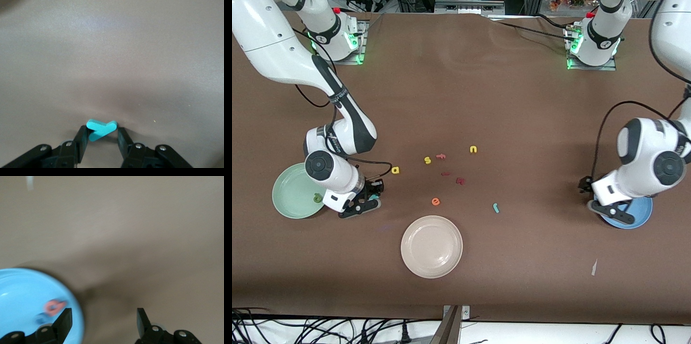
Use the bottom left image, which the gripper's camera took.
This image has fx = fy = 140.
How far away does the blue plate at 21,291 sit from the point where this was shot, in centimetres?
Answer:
22.5 cm.
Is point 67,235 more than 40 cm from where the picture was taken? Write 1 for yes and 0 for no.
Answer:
0
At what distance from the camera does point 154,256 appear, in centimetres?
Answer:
About 24.5 cm from the camera.
